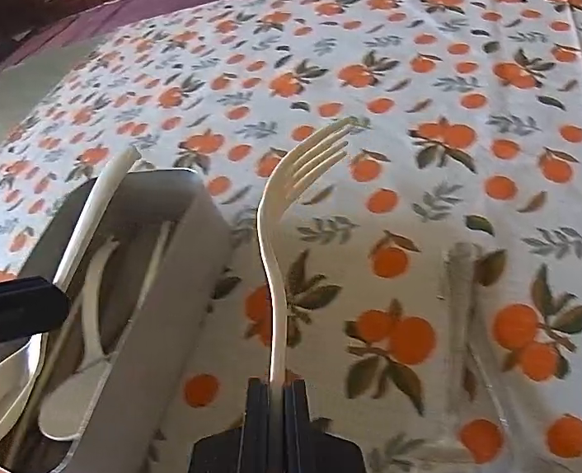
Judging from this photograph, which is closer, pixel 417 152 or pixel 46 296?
pixel 46 296

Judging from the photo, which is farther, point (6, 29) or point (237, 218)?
point (6, 29)

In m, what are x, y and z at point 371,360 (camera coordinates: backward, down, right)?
(-0.251, 0.063, 0.041)

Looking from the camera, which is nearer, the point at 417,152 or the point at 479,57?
the point at 417,152

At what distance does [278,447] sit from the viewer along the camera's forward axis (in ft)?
0.338

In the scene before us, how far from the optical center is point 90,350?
11.51 inches

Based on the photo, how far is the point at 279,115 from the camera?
431 mm

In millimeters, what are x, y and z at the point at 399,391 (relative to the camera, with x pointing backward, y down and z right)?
(-235, 74, 53)

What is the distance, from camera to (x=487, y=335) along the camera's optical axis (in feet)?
0.784

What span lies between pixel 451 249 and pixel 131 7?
53.00 inches

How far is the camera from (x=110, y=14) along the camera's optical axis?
1350 millimetres

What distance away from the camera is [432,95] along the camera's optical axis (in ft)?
1.270

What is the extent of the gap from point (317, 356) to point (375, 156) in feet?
0.519

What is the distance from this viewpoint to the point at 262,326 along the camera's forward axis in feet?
0.939

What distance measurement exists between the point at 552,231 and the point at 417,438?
0.473 ft

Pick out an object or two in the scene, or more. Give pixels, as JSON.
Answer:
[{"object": "cream plastic fork", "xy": [271, 216]}]

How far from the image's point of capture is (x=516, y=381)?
217 millimetres

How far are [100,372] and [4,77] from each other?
2.990ft
